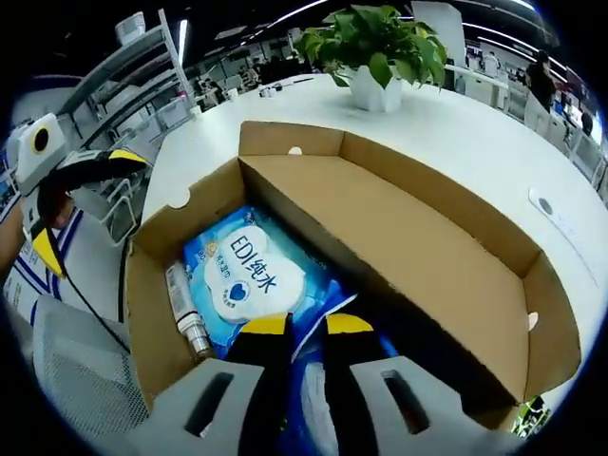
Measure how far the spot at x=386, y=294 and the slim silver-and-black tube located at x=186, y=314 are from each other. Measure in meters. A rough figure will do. 0.17 meters
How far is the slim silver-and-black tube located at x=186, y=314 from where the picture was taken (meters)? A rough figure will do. 0.15 meters
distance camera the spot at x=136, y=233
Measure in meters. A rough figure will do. 0.16 meters
